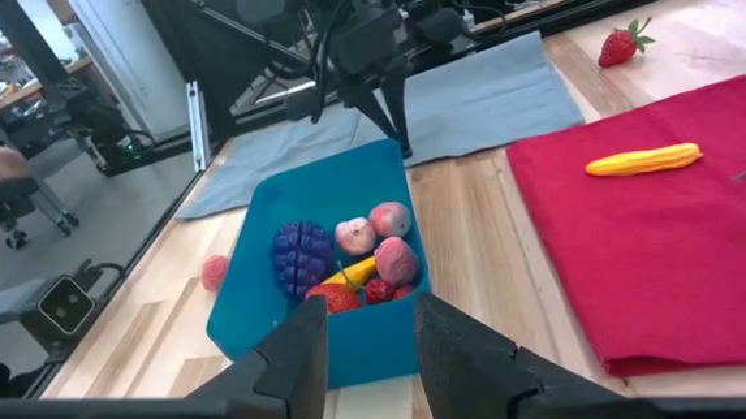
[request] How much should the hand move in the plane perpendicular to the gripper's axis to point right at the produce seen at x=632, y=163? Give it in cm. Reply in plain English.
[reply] 20.1 centimetres to the right and 0.0 centimetres up in the end effector's frame.
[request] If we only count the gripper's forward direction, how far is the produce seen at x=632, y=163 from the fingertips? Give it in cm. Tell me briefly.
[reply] 19.9 centimetres ahead.
